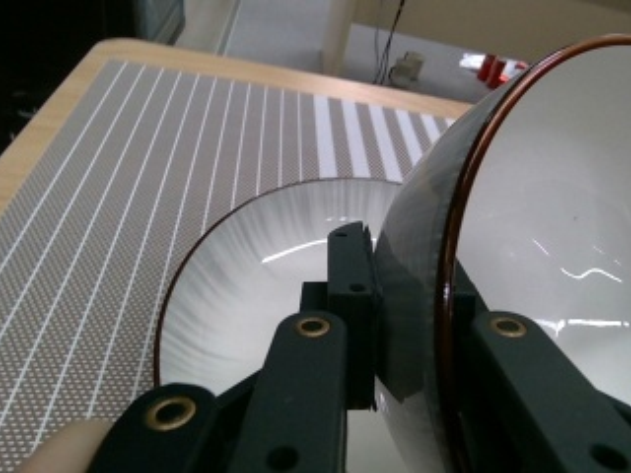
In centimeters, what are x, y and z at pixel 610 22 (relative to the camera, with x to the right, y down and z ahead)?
(101.8, -74.0, 139.8)

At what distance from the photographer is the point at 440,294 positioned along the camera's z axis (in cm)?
6.7

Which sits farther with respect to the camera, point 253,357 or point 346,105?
point 346,105

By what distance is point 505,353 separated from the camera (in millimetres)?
60

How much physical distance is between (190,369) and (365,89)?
0.951ft

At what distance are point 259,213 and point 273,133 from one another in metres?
0.11

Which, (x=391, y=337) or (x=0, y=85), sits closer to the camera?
(x=391, y=337)

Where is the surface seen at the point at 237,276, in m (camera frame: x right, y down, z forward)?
(-0.033, 0.017, 0.184)

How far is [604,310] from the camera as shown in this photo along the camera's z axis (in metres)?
0.12

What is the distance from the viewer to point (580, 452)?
0.144ft

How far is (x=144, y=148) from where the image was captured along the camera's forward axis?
0.26m

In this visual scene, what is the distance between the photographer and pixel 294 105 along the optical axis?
1.062 ft

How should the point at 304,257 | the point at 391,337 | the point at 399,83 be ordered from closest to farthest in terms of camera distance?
the point at 391,337, the point at 304,257, the point at 399,83

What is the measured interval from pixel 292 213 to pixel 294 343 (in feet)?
0.47

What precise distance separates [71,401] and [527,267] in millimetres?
159

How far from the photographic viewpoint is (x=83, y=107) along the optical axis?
0.27 m

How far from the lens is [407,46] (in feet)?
7.40

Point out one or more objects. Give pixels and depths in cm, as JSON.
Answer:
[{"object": "bowl", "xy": [606, 245], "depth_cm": 11.7}, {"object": "plate", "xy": [253, 286], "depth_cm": 18.9}]
